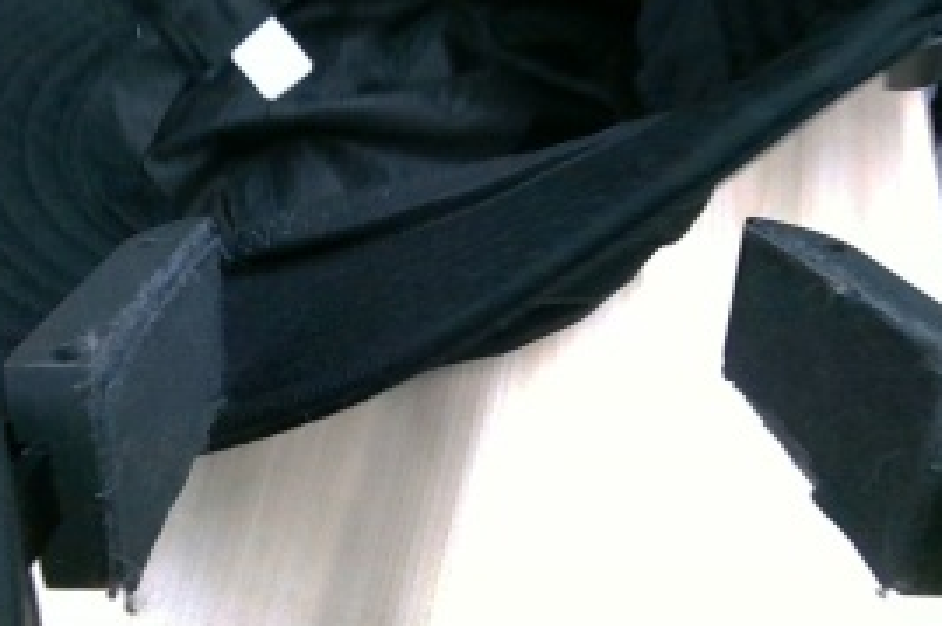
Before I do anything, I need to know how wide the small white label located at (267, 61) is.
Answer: about 2.3 cm
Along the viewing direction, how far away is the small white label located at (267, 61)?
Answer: about 28.1 cm
